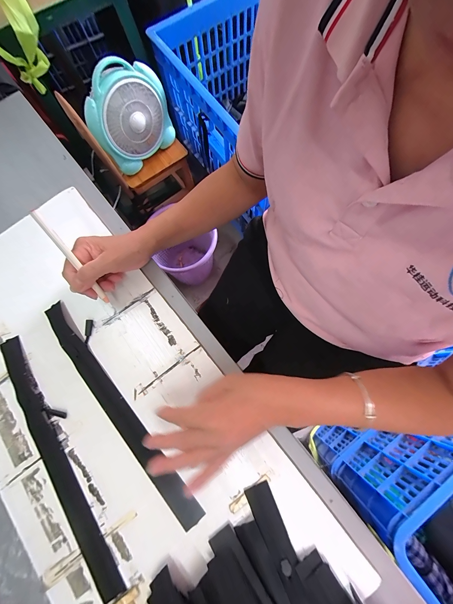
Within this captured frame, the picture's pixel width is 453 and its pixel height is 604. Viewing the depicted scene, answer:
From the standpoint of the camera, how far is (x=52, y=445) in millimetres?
335

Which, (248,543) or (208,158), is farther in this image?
(208,158)

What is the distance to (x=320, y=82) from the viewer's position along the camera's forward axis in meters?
0.20

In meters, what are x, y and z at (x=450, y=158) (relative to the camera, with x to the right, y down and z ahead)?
(0.131, -0.084, 0.148)

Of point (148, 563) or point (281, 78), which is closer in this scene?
point (281, 78)

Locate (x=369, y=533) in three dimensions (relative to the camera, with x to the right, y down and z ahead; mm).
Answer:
(199, 323, 352)

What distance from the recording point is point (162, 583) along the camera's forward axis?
0.28 m

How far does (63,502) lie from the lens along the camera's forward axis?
320mm

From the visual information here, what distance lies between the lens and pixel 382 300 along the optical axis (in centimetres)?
25.5

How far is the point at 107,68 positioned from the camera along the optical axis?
612 millimetres

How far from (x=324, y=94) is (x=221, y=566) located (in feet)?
1.58

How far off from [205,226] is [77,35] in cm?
136.2

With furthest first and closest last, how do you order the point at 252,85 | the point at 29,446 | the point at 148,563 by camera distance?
the point at 29,446 → the point at 148,563 → the point at 252,85

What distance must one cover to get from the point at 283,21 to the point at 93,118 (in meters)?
0.65

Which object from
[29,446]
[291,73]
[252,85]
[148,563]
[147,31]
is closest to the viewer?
[291,73]

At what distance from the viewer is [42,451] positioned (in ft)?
1.10

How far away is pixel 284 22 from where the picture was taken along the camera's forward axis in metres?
0.19

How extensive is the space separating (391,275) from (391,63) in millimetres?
154

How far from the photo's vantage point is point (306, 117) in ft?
0.72

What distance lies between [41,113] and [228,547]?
121.0cm

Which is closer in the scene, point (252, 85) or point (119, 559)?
point (252, 85)

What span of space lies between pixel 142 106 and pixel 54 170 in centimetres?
30.6

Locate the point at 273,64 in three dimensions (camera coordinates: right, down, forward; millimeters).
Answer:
(40, -202, 214)
